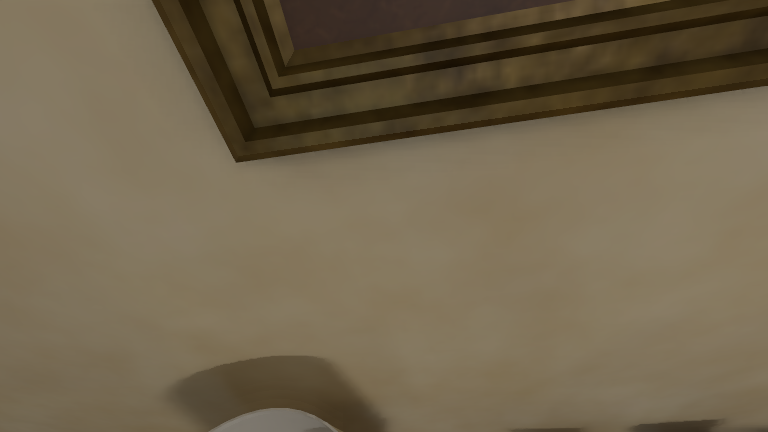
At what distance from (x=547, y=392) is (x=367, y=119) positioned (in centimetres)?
45.5

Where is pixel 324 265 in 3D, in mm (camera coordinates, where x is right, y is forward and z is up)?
(-49, 242, -41)

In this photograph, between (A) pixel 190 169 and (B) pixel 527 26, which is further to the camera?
(A) pixel 190 169

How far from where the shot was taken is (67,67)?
0.149 meters

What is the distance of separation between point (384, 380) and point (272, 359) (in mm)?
143

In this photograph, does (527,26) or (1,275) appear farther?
(1,275)

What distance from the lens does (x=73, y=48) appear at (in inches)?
5.66

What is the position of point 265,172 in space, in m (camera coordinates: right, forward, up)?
(-0.076, 0.187, 0.028)

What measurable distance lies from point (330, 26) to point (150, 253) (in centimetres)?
22.3

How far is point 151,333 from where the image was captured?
30.5 centimetres

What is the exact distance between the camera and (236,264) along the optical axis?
0.789ft

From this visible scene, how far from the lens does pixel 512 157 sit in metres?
0.182

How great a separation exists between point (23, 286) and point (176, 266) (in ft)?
0.485

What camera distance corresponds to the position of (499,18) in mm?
128

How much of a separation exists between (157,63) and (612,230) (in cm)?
30.9

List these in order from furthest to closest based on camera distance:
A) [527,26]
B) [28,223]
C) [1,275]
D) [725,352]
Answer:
[725,352]
[1,275]
[28,223]
[527,26]

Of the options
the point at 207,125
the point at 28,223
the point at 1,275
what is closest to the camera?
the point at 207,125

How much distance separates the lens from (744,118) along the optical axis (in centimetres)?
16.7

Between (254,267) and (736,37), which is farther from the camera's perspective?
(254,267)

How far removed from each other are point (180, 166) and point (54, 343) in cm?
31.5

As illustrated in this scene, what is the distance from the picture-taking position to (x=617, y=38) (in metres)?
0.129

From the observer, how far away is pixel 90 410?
436mm

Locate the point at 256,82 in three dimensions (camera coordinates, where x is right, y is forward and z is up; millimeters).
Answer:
(-61, 140, 64)
